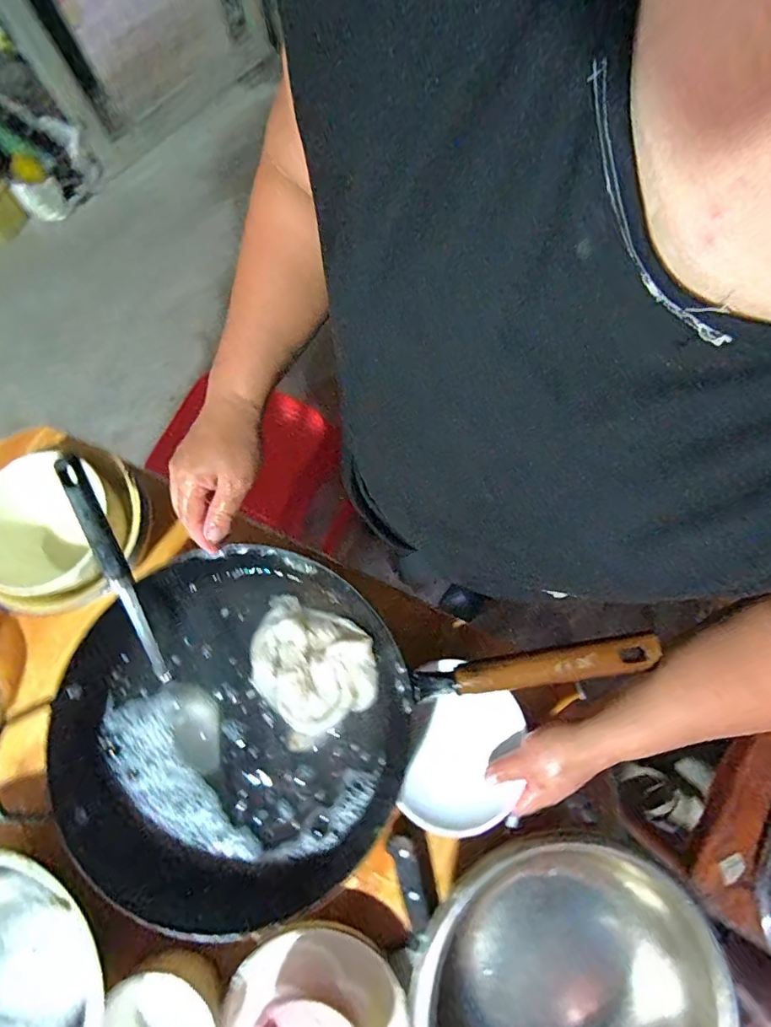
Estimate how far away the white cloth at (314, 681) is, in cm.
50.5
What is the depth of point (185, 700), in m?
0.439
